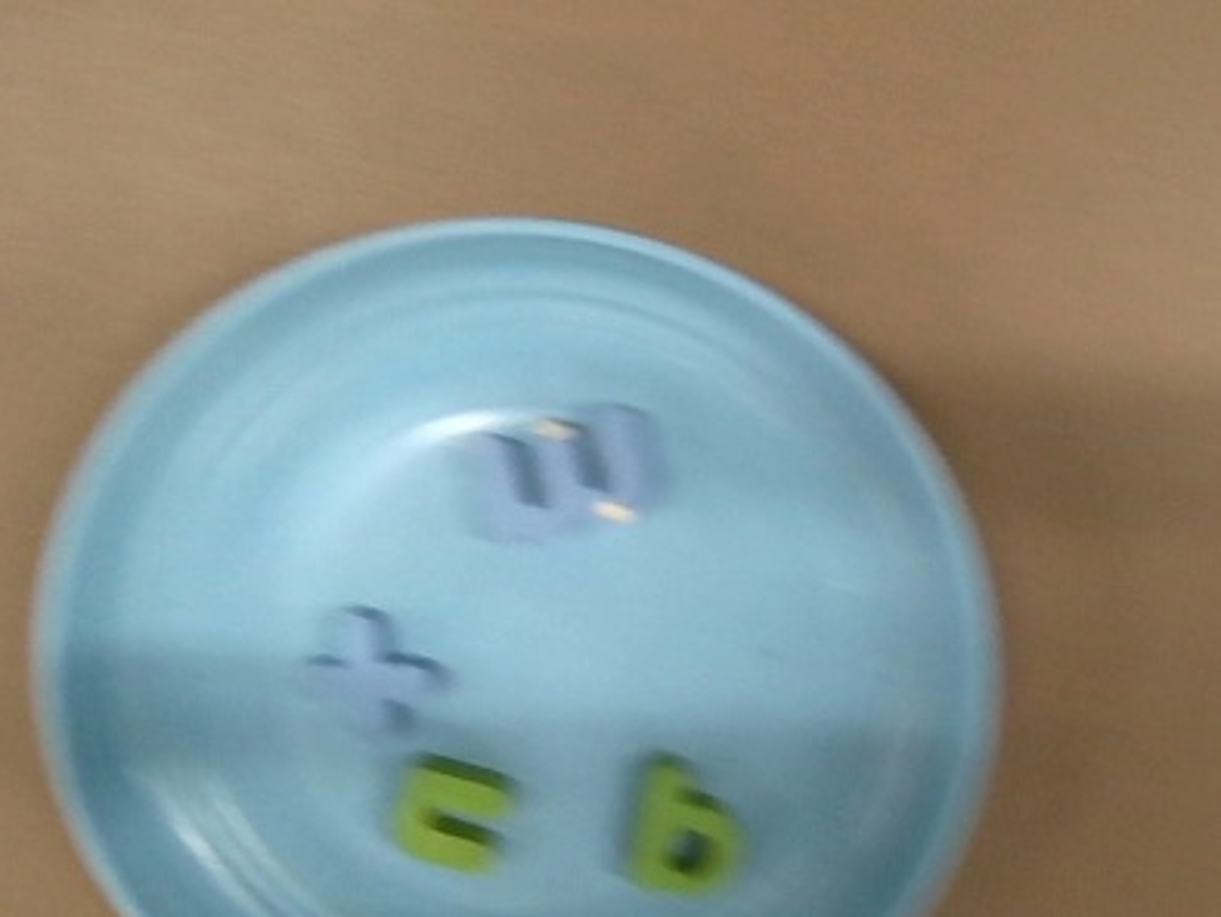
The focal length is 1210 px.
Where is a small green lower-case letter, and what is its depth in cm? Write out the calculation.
Position in the image: (689, 841)
Opposite edges: (679, 893), (697, 789)
Apparent size = √((697 - 679)² + (893 - 789)²) = 106 px
Physical size ≈ 2.5 cm
Distance from the camera = focal length · physical size / apparent size = 1210 · 2.5 / 106 = 28.5 cm
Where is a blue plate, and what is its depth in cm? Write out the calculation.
Position in the image: (515, 645)
Opposite edges: (35, 666), (996, 666)
Apparent size = 996 - 35 = 961 px
Physical size ≈ 20.0 cm
Distance from the camera = focal length · physical size / apparent size = 1210 · 20.0 / 961 = 25.2 cm
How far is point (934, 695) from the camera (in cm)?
27.1
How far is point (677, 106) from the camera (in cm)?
25.6
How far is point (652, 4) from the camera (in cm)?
25.1
